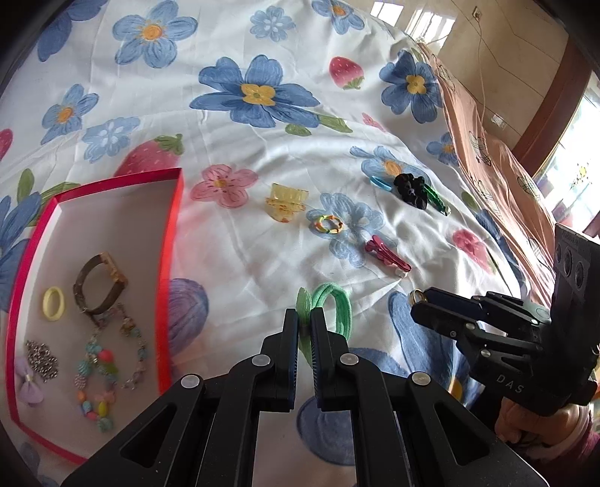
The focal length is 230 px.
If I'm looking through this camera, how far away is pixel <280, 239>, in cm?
23cm.

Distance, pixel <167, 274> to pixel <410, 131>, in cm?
74cm.

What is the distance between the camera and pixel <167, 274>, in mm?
163mm.

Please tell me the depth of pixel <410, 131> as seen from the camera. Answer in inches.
23in.

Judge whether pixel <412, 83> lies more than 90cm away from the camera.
No.

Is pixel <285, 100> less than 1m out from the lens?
Yes.

